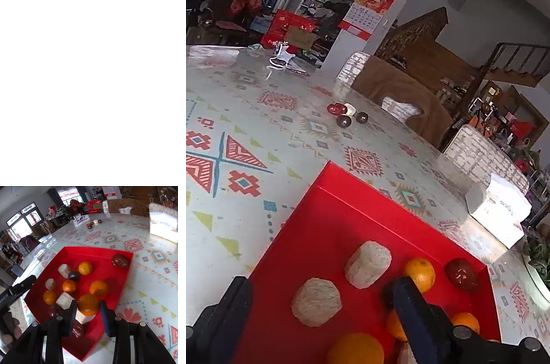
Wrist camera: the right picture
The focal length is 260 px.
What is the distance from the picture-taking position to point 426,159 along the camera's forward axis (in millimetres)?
624

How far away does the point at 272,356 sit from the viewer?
119mm

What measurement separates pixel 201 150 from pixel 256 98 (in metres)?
0.194

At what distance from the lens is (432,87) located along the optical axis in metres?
3.603

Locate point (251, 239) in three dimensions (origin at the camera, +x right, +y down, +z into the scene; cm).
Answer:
(-8.9, 4.4, 18.1)

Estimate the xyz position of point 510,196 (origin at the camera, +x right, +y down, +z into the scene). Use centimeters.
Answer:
(31.4, 2.1, 50.5)

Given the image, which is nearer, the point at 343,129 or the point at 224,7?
the point at 343,129

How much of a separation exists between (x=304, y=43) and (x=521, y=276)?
274.6 cm

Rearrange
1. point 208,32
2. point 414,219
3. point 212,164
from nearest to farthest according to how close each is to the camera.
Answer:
point 212,164 < point 414,219 < point 208,32

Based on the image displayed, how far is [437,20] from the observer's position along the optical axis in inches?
159.27

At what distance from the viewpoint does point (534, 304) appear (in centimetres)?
40.6

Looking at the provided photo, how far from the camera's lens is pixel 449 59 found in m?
4.120

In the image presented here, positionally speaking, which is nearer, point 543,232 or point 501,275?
point 501,275

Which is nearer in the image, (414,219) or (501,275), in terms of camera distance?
(414,219)

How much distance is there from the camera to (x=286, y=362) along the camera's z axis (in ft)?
0.397

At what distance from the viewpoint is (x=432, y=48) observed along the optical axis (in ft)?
13.324

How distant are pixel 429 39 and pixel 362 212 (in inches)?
190.78

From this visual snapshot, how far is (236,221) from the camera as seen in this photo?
185 mm

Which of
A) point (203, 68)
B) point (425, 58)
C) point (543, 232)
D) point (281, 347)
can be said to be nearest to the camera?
point (281, 347)

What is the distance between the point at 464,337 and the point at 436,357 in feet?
0.038

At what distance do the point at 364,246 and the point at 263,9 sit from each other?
3.820 meters

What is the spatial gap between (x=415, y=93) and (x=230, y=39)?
9.783 feet

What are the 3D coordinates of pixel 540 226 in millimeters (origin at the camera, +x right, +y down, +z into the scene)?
(2693, 575, 3306)
